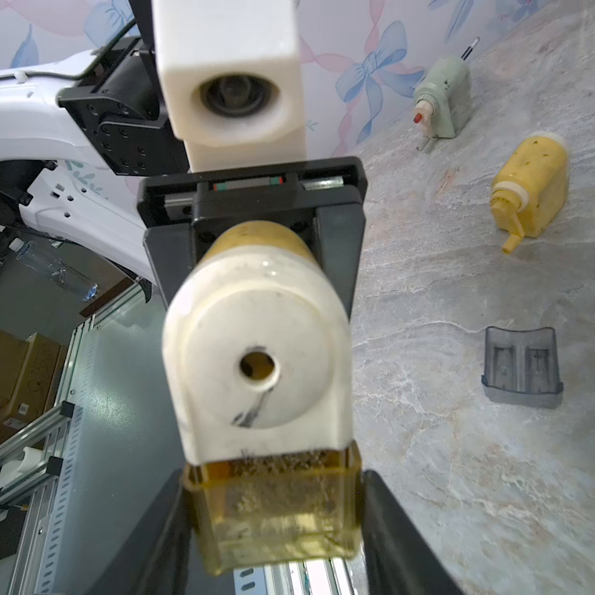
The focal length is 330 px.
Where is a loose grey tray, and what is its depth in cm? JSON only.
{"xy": [522, 367], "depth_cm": 31.9}
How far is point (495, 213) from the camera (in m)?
0.351
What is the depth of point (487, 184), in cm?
44.2
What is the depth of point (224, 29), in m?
0.068
